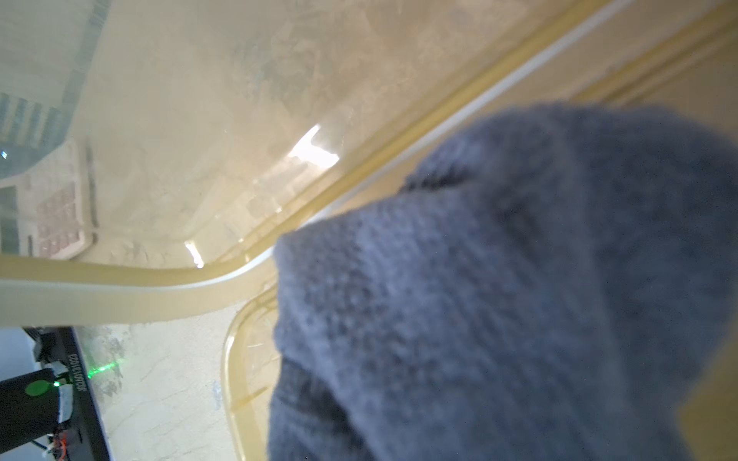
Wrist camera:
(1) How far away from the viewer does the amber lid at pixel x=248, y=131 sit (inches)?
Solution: 6.8
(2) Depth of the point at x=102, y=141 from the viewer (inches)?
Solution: 10.8
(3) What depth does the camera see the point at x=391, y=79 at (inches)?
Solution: 5.0
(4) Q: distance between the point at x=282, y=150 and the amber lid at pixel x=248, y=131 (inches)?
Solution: 1.4
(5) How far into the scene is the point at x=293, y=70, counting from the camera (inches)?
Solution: 6.2
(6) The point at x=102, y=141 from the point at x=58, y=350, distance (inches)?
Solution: 8.9
